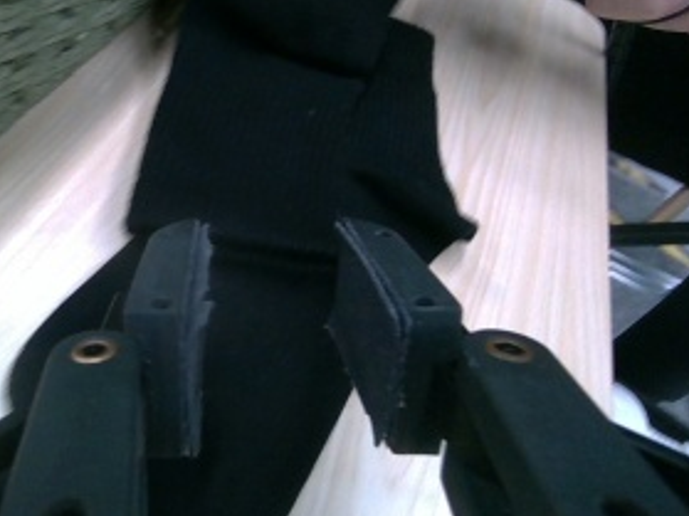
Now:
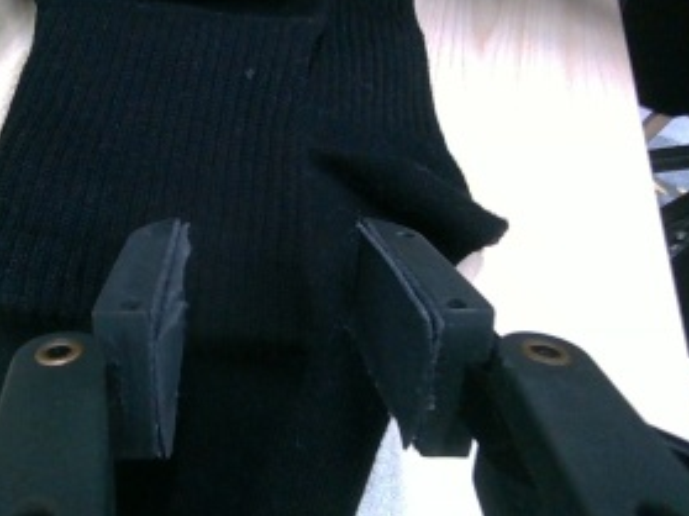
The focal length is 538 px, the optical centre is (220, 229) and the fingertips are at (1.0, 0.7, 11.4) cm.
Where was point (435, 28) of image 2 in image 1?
[450, 91]
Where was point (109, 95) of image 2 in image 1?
[217, 116]
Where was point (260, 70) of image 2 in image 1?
[319, 110]
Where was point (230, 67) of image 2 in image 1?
[299, 106]
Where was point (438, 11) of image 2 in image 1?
[454, 79]
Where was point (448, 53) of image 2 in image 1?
[457, 109]
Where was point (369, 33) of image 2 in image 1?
[396, 89]
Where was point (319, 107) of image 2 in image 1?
[356, 139]
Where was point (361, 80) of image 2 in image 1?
[387, 122]
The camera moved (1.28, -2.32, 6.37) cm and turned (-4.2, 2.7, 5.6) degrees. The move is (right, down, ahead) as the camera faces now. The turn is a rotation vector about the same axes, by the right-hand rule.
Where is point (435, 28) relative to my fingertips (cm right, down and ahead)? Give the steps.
In image 1: (450, 91)
Lens distortion: small
With the camera's turn undone = (450, 91) rotated by (4.2, -2.7, -5.6) degrees = (409, 30)
Disparity in x = 409 - 435 = -26 px
Pixels from centre = 409 - 220 = 189 px
Depth = (focal length · move right - pixels from centre · move ahead) / disparity = (538 · 1.28 - 189 · 6.37) / (-26) = (688.64 - 1203.93) / (-26) = -515.29 / (-26) = 19.8 cm
Right of the camera = (x - centre x) · depth / focal length = (435 - 220) · 19.8 / 538 = 7.9 cm
Down from the camera = (y - centre y) · depth / focal length = (28 - 229) · 19.8 / 538 = -7.4 cm
Offset = (right, down, depth) - fingertips = (7.9, -7.4, 19.8) - (1.0, 0.7, 11.4) = (6.9, -8.1, 8.4) cm
Between the fingers? no
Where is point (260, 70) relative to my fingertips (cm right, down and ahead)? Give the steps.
In image 1: (319, 110)
Lens distortion: small, but there's too little parallax to triangulate reliably
Depth ≈ 14.1 cm
Right of the camera = (x - centre x) · depth / focal length = (260 - 220) · 14.1 / 538 = 1.0 cm
Down from the camera = (y - centre y) · depth / focal length = (70 - 229) · 14.1 / 538 = -4.2 cm
Offset = (right, down, depth) - fingertips = (1.0, -4.2, 14.1) - (1.0, 0.7, 11.4) = (0.0, -4.9, 2.7) cm
Between the fingers? no
